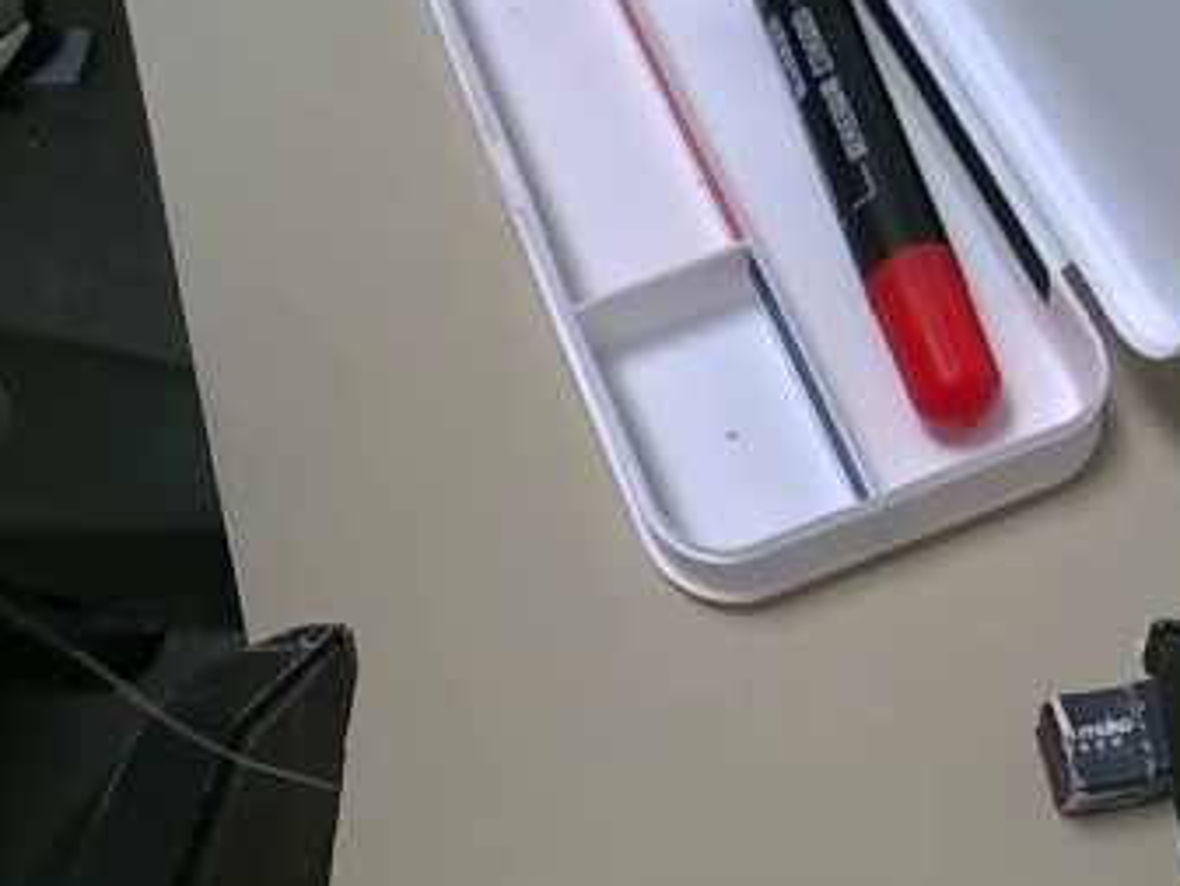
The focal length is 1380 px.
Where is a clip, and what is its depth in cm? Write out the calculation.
Pixel: (1111, 744)
Endpoints: (1092, 691), (1116, 808)
Span in pixels = sqrt((1116 - 1092)**2 + (808 - 691)**2) = 119 px
Physical span ~ 1.9 cm
Distance from the camera = focal length * physical span / span in pixels = 1380 * 1.9 / 119 = 22.0 cm
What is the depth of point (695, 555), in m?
0.238
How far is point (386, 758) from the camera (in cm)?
24.0
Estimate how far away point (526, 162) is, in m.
0.286
